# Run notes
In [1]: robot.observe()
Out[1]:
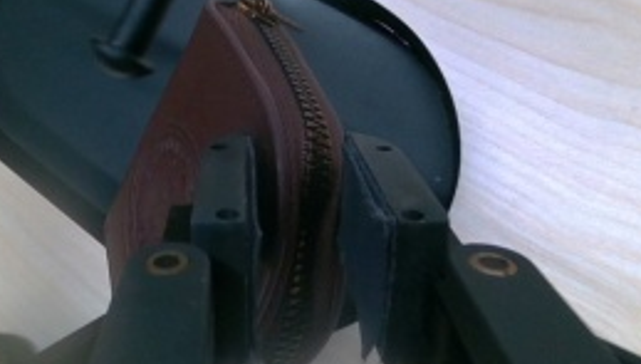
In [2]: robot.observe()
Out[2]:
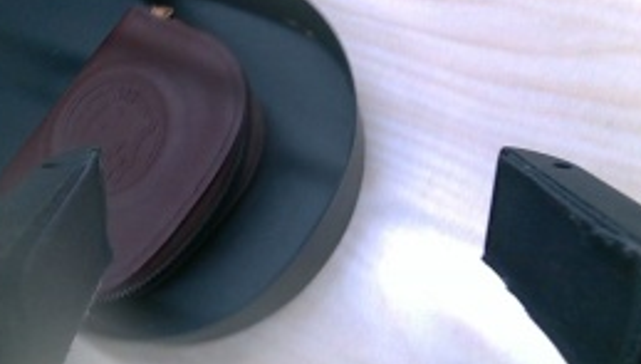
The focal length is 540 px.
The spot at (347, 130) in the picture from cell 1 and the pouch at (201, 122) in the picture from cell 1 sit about 117 mm from each other.
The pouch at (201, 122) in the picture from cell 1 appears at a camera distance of 136 mm.
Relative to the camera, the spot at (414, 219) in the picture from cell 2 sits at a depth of 198 mm.
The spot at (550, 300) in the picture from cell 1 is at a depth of 67 mm.
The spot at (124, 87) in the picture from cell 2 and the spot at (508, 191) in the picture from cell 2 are 154 mm apart.
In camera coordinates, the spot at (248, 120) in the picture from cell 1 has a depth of 125 mm.
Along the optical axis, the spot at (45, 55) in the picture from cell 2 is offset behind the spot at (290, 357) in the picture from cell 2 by 68 mm.
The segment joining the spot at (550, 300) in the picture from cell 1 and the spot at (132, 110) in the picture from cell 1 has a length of 241 mm.
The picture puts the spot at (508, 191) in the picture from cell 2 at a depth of 97 mm.
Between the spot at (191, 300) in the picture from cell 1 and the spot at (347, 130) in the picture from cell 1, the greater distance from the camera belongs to the spot at (347, 130) in the picture from cell 1.
